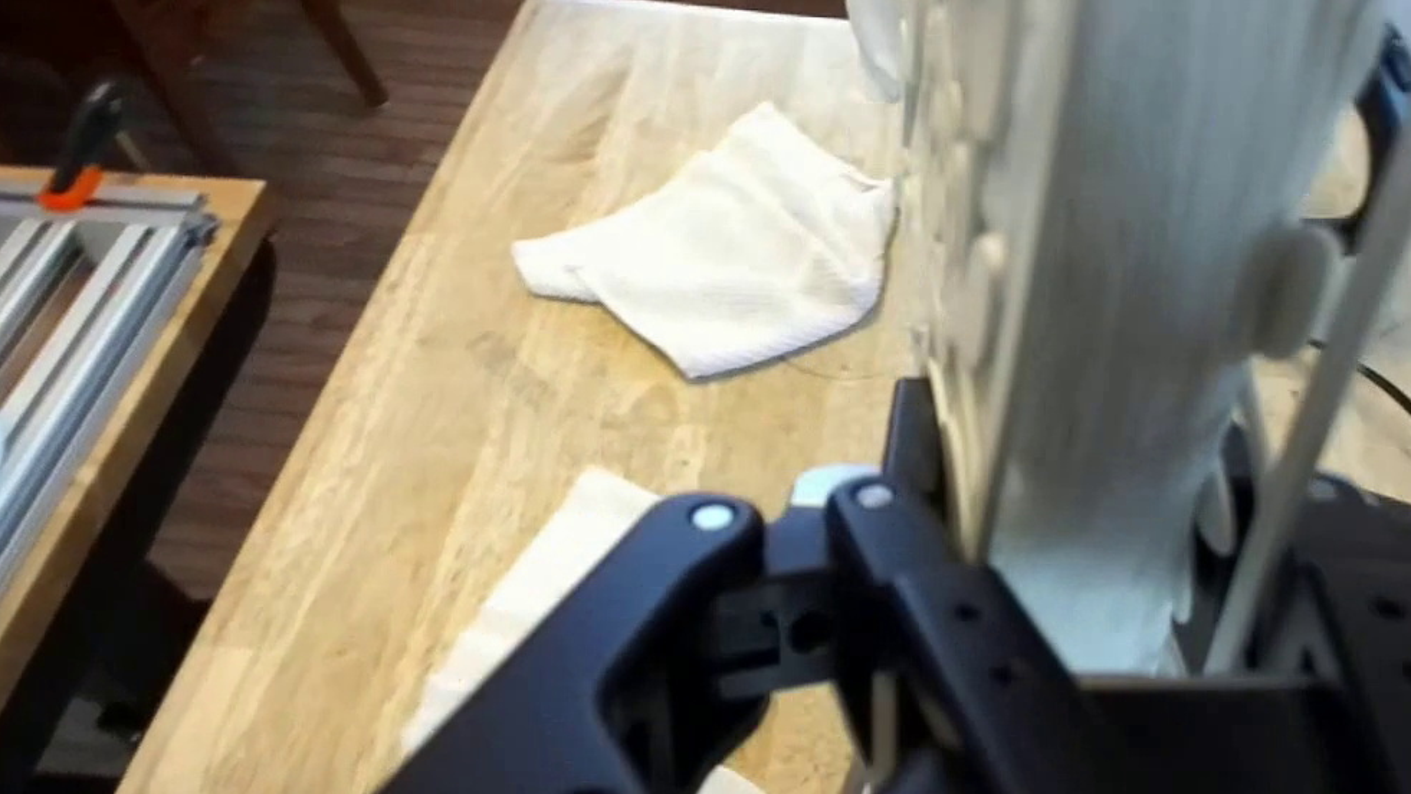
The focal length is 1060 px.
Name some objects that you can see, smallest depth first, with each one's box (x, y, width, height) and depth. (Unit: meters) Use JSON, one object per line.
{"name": "white cloth", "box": [512, 104, 383, 276], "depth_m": 0.677}
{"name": "orange and black clamp", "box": [37, 81, 87, 132], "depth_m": 0.753}

